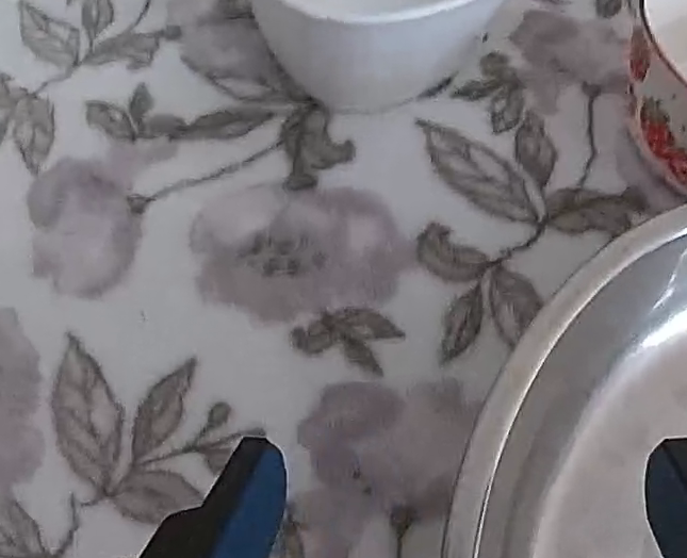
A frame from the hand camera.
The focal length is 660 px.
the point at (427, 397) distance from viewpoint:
21 cm
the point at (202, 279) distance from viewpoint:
23 cm
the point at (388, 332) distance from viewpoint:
22 cm
